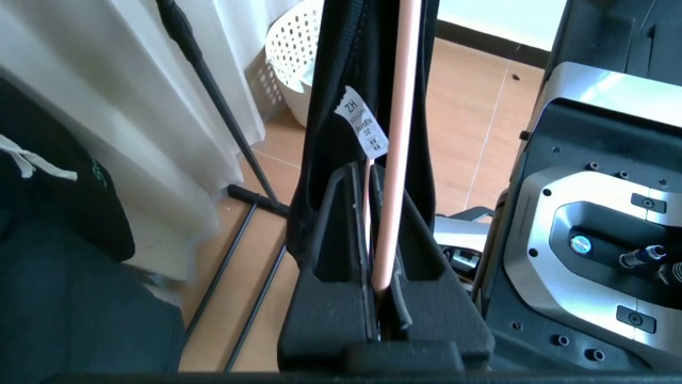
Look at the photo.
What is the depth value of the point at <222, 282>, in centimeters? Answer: 116.5 cm or so.
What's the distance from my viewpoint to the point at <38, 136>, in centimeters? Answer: About 43.9 cm from the camera.
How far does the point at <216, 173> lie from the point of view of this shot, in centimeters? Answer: 115.4 cm.
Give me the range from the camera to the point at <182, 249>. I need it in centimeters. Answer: Around 113.6 cm.
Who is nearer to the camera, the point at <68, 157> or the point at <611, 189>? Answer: That would be the point at <611, 189>.
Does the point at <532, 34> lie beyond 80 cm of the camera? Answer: Yes
